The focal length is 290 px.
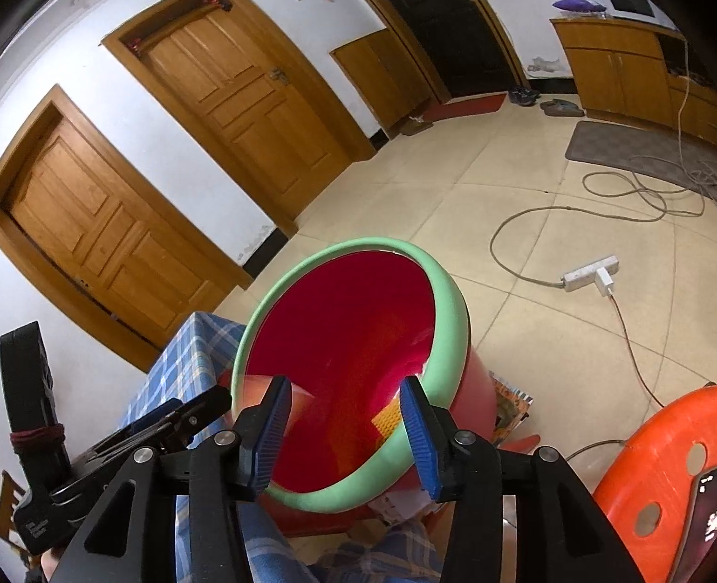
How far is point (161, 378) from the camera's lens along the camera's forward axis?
35.2 cm

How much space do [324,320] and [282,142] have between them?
6.409 feet

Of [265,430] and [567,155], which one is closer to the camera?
[265,430]

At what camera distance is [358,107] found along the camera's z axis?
74.63 inches

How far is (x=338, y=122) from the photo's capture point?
1906 mm

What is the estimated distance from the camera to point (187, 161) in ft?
4.43

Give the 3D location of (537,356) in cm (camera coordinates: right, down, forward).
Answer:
(43.5, 15.0, 58.8)

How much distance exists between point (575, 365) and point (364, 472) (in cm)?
63.5

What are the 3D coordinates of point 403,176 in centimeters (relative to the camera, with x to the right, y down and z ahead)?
(26.4, -67.8, 158.5)

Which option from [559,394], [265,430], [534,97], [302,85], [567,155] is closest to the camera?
[265,430]

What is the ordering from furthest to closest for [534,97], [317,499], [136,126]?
1. [534,97]
2. [136,126]
3. [317,499]

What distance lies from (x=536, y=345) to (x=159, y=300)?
212.2 cm

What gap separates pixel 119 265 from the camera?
1439 mm

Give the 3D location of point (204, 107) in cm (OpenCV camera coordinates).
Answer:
(-101.3, -125.4, 144.1)

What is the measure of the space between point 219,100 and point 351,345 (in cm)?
200.9

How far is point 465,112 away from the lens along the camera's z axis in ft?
5.82

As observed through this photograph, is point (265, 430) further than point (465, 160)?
No

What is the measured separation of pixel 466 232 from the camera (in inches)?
39.51

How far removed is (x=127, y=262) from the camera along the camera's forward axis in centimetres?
147.0

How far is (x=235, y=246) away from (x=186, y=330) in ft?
4.69

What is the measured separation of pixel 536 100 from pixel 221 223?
2254 mm

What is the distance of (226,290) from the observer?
1.91 m
